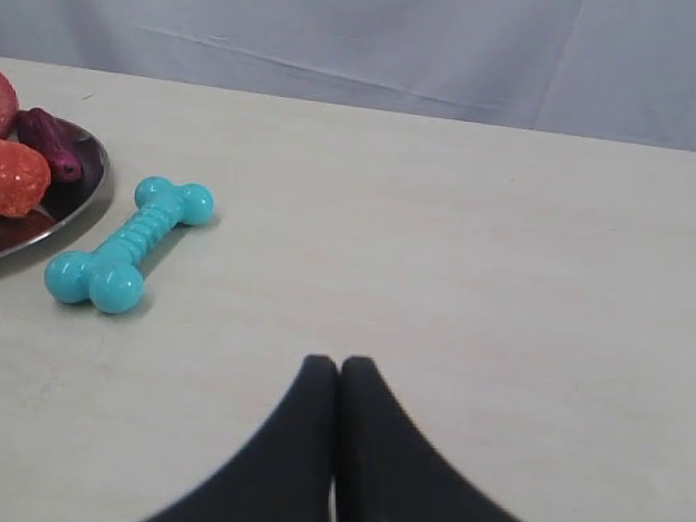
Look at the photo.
How far apart, point to point, are the spot at pixel (578, 516) and the spot at pixel (135, 60)? Report lengths in inches.
38.3 inches
How far apart, point to point, are the spot at pixel (586, 338) and the spot at pixel (434, 311)? Report lengths in inches.
3.7 inches
How far apart, point to point, are the spot at pixel (14, 483) and the spot at pixel (305, 325)? Report lengths in inches.
6.8 inches
